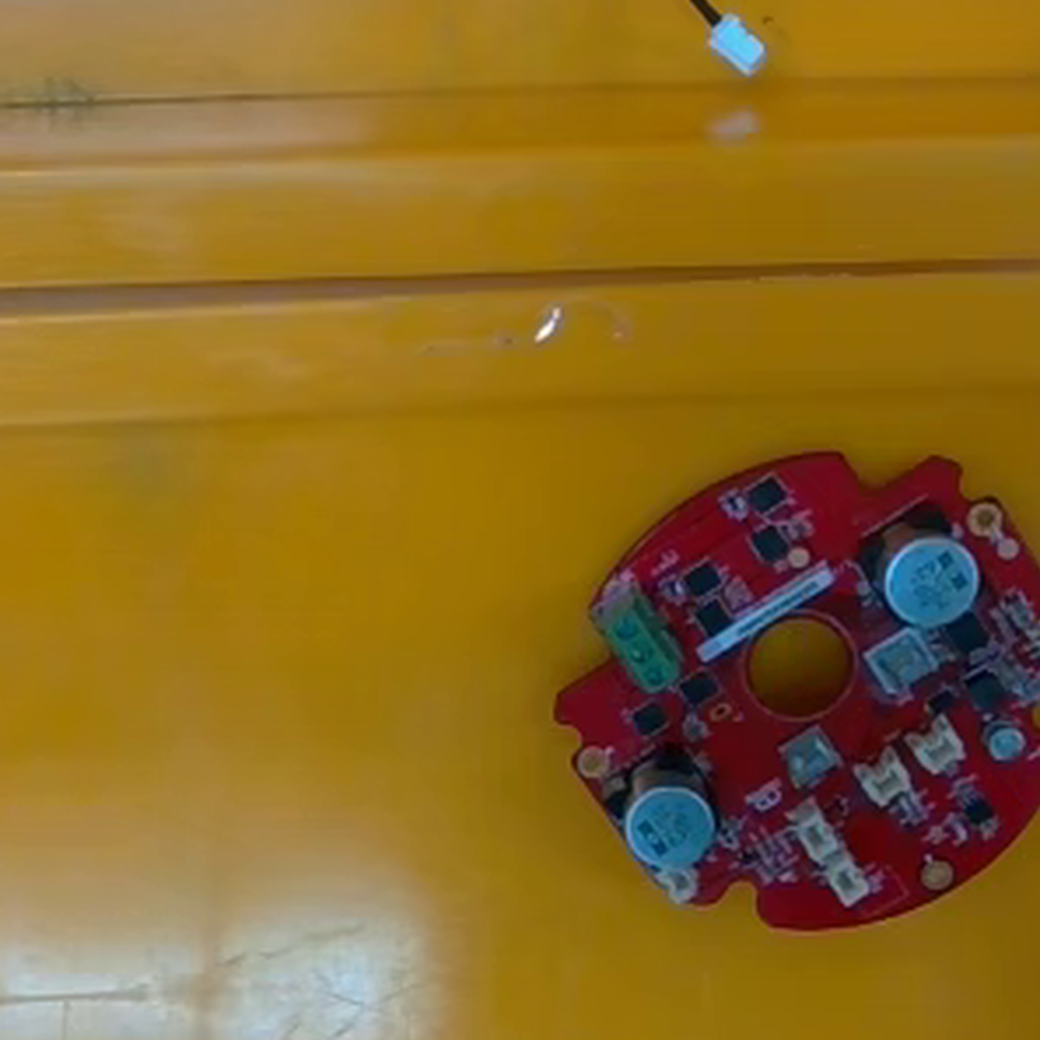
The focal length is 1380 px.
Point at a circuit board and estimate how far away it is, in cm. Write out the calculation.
Location: (933, 740)
Opposite edges: (700, 496), (947, 891)
Size in pixels = √((947 − 700)² + (891 − 496)²) = 466 px
Real size ≈ 9.0 cm
Distance from the camera = focal length × real size ÷ size in pixels = 1380 × 9.0 ÷ 466 = 26.7 cm
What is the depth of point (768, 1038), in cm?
29.3
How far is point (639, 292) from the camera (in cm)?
17.3
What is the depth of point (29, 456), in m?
0.24
